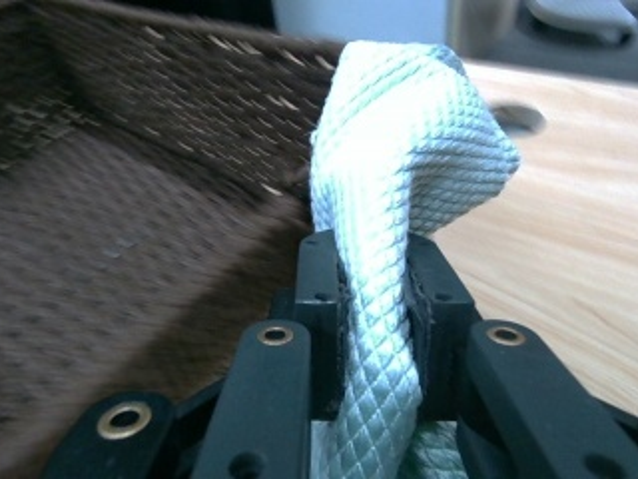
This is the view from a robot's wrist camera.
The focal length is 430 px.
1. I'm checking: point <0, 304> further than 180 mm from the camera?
Yes
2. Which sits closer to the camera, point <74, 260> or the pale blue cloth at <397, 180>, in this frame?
The pale blue cloth at <397, 180>
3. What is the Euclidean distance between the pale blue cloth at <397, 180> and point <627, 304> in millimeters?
193 mm
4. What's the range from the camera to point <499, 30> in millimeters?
1711 mm
